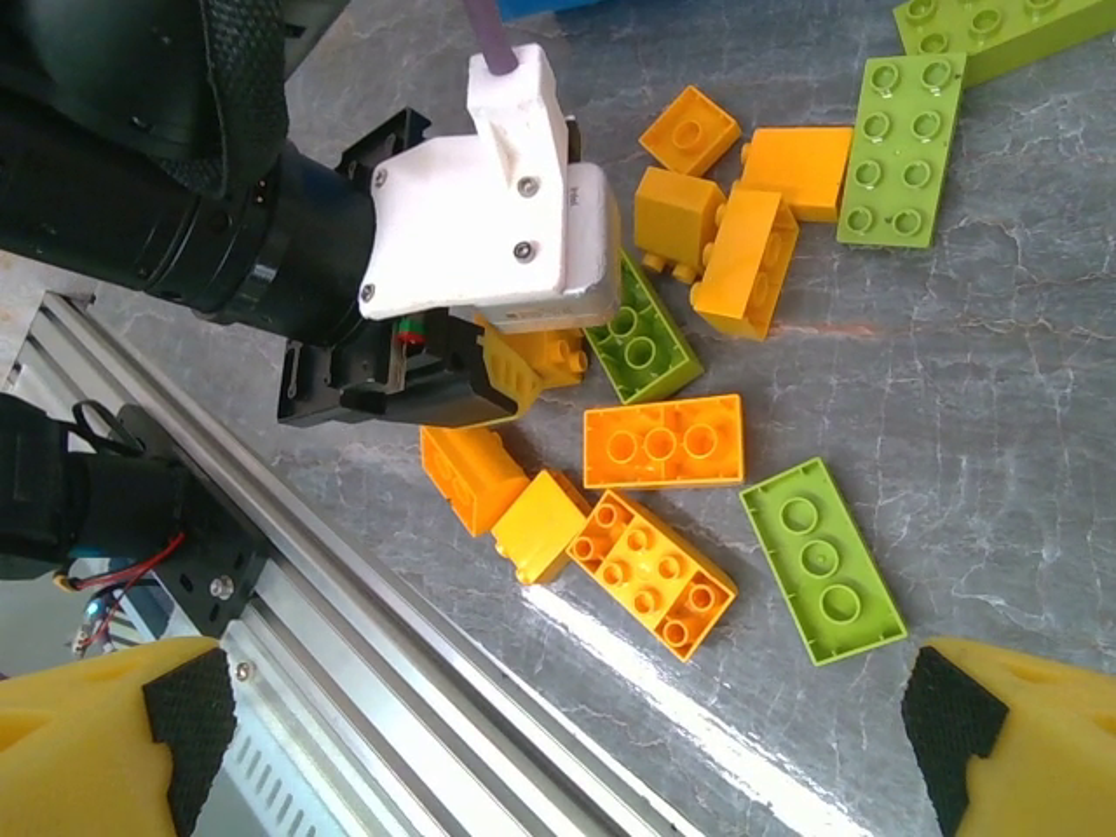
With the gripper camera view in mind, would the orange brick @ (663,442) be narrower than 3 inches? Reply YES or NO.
YES
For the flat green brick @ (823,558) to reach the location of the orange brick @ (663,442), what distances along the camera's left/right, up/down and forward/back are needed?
left by 2.0 inches / up by 1.5 inches / forward by 1.2 inches
